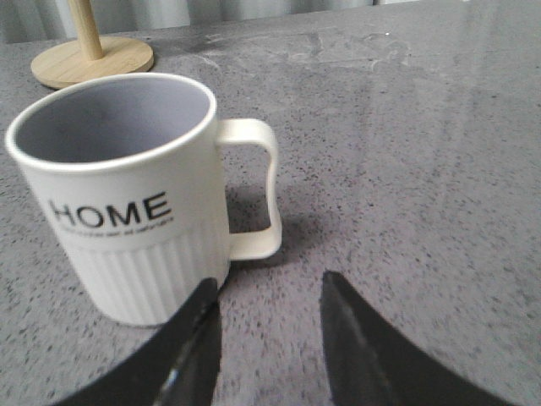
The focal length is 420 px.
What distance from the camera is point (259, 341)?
0.635 ft

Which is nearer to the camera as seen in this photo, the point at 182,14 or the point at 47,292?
the point at 47,292

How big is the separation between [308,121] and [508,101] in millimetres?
176

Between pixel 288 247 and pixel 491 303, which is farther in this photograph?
pixel 288 247

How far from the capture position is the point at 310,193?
0.909 ft

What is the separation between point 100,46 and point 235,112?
0.188 m

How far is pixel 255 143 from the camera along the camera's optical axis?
0.571 feet

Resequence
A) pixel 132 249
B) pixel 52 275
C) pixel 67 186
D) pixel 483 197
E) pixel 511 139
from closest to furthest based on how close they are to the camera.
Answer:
pixel 67 186 < pixel 132 249 < pixel 52 275 < pixel 483 197 < pixel 511 139

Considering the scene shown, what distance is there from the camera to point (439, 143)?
0.319 meters

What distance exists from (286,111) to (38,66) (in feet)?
0.896

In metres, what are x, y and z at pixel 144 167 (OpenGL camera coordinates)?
(-0.043, 0.009, -0.146)

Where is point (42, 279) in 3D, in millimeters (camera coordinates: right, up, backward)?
(-123, -47, -229)

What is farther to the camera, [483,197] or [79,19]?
[79,19]

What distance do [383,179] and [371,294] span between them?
0.326ft

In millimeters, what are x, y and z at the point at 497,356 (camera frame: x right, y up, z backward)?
(100, -71, -183)

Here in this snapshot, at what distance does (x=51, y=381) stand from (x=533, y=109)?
391mm

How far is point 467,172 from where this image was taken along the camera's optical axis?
287 mm

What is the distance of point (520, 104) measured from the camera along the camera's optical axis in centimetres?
36.2

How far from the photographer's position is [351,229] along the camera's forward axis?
0.249 meters

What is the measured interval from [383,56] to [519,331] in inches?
13.52

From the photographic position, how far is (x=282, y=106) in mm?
379

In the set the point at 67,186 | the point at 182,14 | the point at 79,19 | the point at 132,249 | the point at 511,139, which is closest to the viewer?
the point at 67,186

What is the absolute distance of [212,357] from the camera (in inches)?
3.71
